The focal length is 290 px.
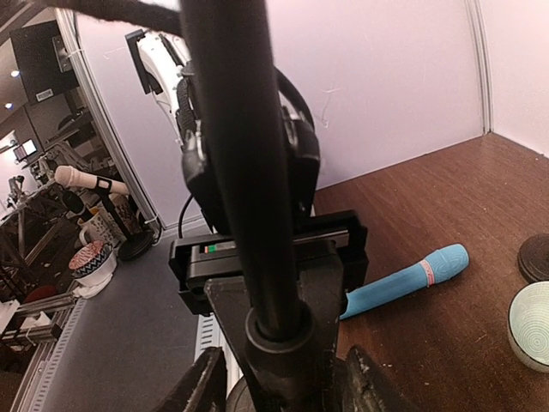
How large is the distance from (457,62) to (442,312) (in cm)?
68.3

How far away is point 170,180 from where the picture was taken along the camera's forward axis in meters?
0.706

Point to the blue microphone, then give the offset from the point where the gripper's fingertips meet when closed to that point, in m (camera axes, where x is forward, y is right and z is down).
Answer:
(407, 278), offset (0.259, 0.169, 0.044)

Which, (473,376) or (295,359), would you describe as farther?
(473,376)

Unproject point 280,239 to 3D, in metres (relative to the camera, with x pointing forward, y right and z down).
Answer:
(0.051, 0.000, 0.006)

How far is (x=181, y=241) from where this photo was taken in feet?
0.462

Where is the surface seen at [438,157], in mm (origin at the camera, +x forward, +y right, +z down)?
(652, 403, -117)

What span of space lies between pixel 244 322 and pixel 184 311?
0.409m

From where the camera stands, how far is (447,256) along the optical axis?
0.344 metres

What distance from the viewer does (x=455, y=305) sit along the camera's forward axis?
0.318 meters

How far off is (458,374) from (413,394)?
5.5 centimetres

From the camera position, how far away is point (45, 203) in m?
3.081

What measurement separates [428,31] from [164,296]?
0.878m

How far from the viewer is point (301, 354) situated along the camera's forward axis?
0.069 meters

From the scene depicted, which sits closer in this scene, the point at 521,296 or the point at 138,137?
the point at 521,296

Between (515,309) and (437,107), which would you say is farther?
(437,107)

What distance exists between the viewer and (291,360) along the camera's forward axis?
69 mm

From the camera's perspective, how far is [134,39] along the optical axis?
0.317 m
